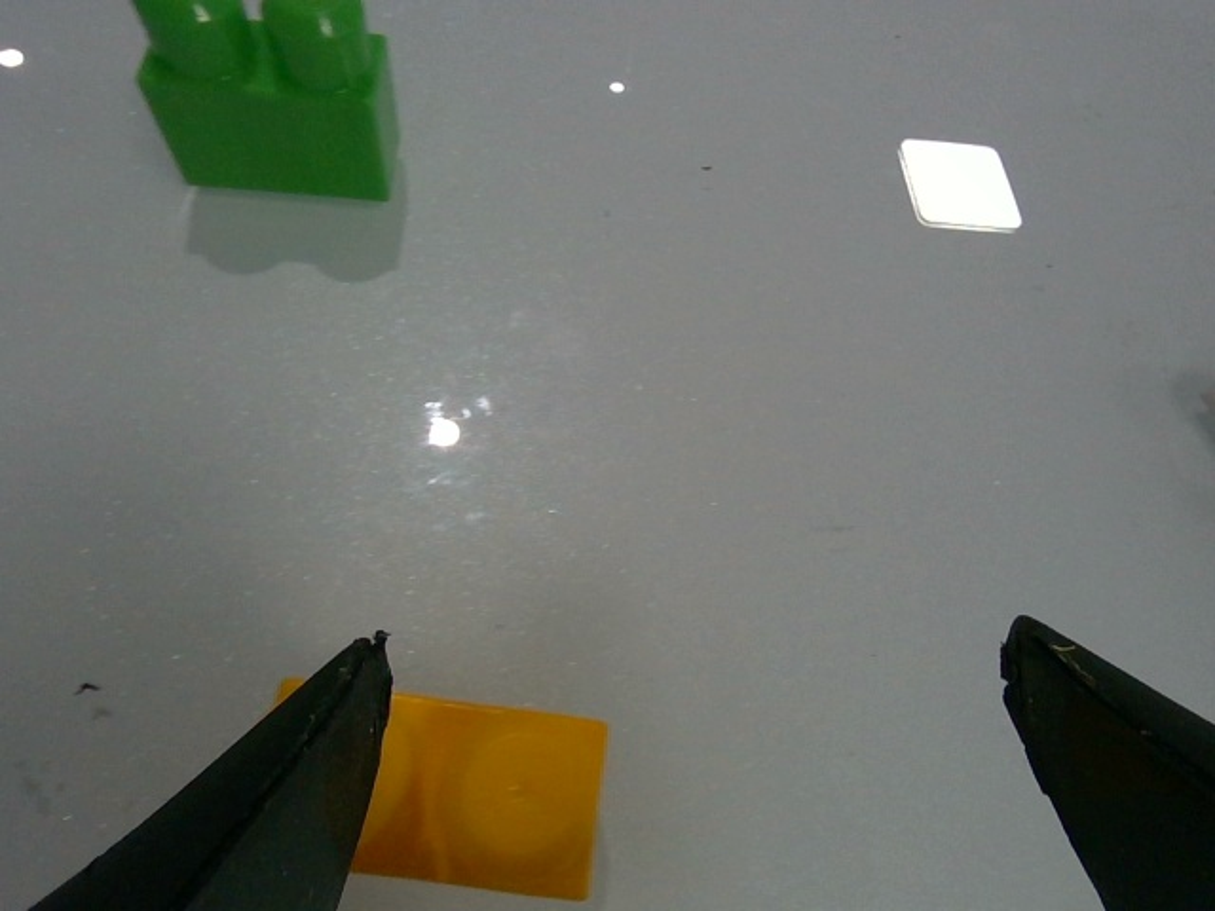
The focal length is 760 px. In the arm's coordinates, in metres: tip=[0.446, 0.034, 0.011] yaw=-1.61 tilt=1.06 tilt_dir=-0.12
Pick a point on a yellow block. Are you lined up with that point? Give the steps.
Yellow block: at (485, 798)
Where the gripper would land if lowered straight down: (578, 750)
Gap right in the picture: about -0.022 m
Gap up in the picture: about -0.019 m
Picture right, in the arm's axes = (cos(yaw), sin(yaw)) = (cos(-1.61), sin(-1.61)) = (-0.039, -0.999)
Picture up, in the arm's axes = (-sin(yaw), cos(yaw)) = (0.999, -0.039)
Move = gap right * picture right + gap up * picture up = -0.022 * (-0.039, -0.999) + (-0.019) * (0.999, -0.039) = (-0.018, 0.023) m
Goal = tip + move = (0.446, 0.034) + (-0.018, 0.023) = (0.428, 0.057) m
Distance to move = sqrt((-0.018)^2 + 0.023^2) = 0.029 m
Lined up (within 0.02 m)? 0.029 >= 0.02, so no
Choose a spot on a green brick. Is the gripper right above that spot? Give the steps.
Green brick: at (276, 105)
Where the gripper would land if lowered straight down: (578, 750)
Gap right in the picture: about -0.096 m
Gap up in the picture: about 0.159 m
Picture right, in the arm's axes = (cos(yaw), sin(yaw)) = (cos(-1.61), sin(-1.61)) = (-0.039, -0.999)
Picture up, in the arm's axes = (-sin(yaw), cos(yaw)) = (0.999, -0.039)
Move = gap right * picture right + gap up * picture up = -0.096 * (-0.039, -0.999) + 0.159 * (0.999, -0.039) = (0.163, 0.090) m
Goal = tip + move = (0.446, 0.034) + (0.163, 0.090) = (0.609, 0.124) m
Distance to move = sqrt(0.163^2 + 0.090^2) = 0.186 m
Lined up (within 0.02 m)? 0.186 >= 0.02, so no
